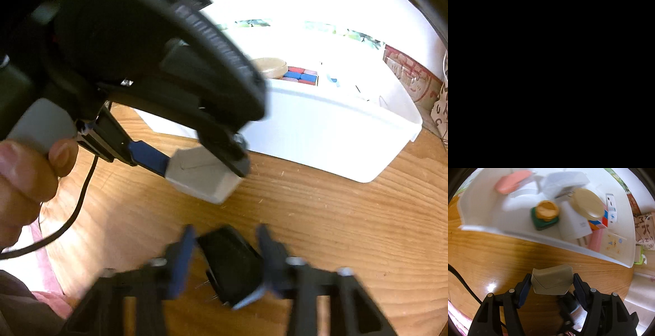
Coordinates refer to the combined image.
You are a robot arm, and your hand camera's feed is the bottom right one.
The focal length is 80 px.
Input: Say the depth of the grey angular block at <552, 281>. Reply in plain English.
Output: Looking through the camera, the grey angular block at <552, 281> is about 4.1 inches away.
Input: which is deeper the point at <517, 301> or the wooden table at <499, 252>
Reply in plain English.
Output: For the point at <517, 301> versus the wooden table at <499, 252>, the deeper object is the wooden table at <499, 252>.
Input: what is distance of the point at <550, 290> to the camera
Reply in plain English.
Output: The point at <550, 290> appears at a camera distance of 4.2 inches.
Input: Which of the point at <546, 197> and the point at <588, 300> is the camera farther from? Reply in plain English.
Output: Comparing the point at <546, 197> with the point at <588, 300>, the object at greater depth is the point at <546, 197>.
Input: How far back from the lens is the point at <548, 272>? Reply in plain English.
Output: The z-distance from the camera to the point at <548, 272> is 4.0 inches.
